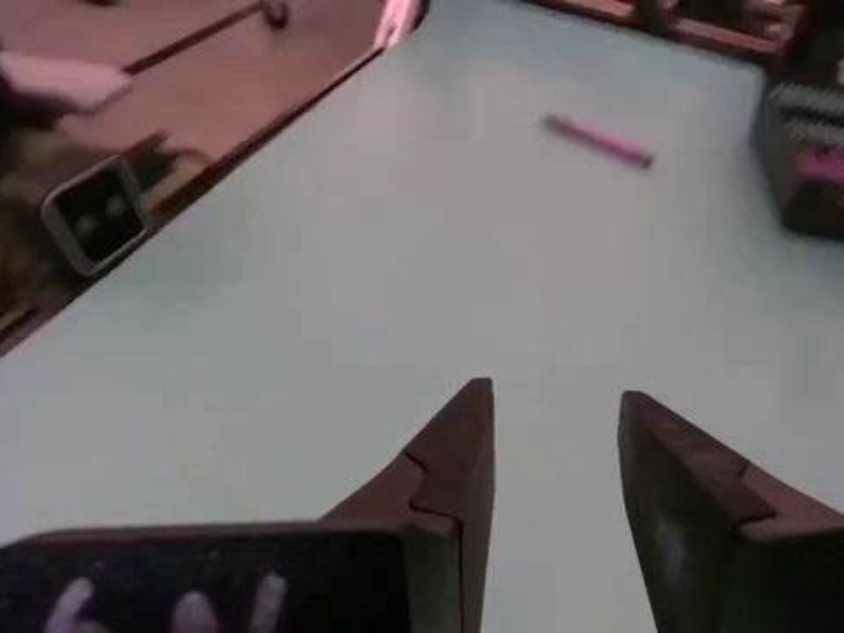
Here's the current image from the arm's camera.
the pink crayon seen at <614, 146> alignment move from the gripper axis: right: 0.07 meters / up: 0.03 meters
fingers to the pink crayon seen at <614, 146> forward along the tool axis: 0.34 meters
